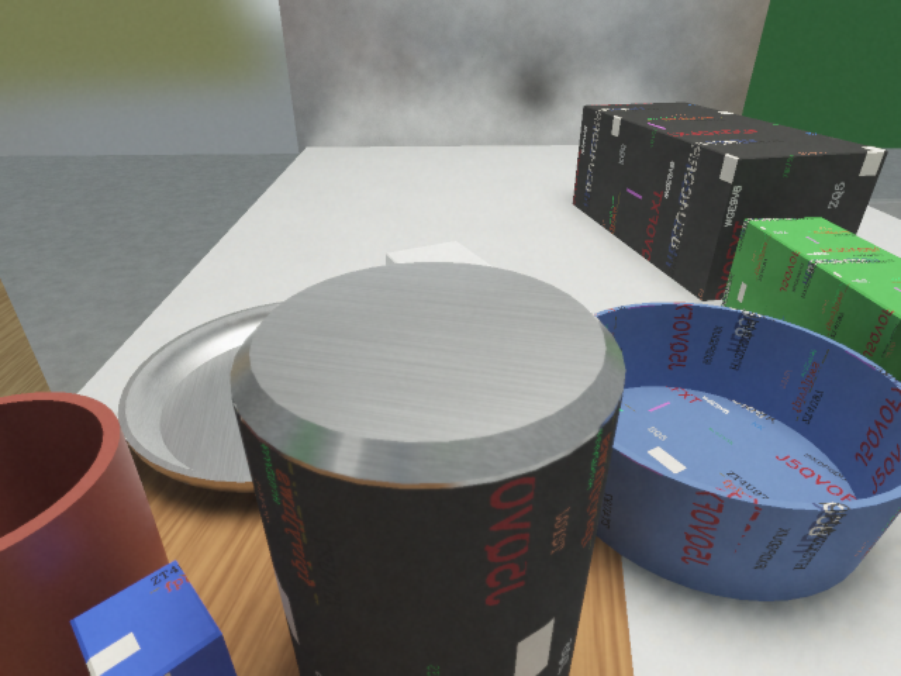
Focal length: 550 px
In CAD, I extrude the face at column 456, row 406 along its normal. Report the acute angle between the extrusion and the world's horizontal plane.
90 deg.

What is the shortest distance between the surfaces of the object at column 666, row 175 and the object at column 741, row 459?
10.5 cm.

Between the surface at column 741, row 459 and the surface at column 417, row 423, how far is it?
19.8 cm.

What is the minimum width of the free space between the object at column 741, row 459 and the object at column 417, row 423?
3.0 cm.

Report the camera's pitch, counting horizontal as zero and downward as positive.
30 deg.

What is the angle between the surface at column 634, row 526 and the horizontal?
85 deg.

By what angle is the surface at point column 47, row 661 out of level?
89 deg.

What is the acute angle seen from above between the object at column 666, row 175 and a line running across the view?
78 deg.

